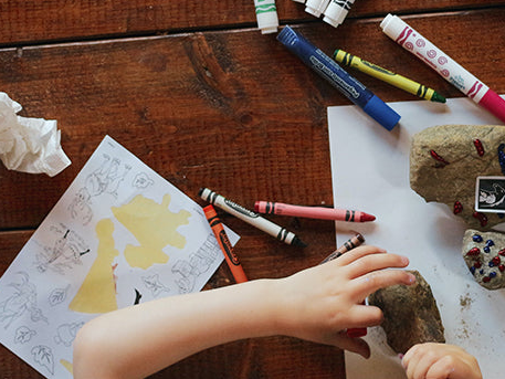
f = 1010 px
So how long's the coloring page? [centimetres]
approximately 17.3 centimeters
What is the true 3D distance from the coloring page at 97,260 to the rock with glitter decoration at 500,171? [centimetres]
approximately 30.4 centimeters
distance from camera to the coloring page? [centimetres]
approximately 74.8 centimeters
